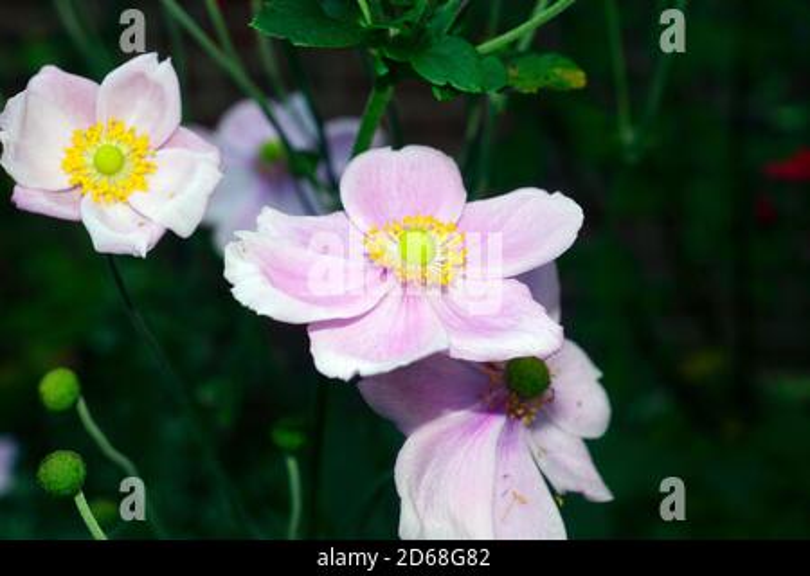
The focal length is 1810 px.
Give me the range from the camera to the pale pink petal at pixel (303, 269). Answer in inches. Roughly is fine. 13 in
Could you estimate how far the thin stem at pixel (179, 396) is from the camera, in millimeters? 371 mm
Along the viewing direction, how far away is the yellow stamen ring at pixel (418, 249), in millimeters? 340 mm
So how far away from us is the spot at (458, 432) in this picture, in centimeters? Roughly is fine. 35 cm
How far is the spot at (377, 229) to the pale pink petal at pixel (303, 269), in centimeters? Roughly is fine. 2 cm
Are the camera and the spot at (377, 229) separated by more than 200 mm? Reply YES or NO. YES
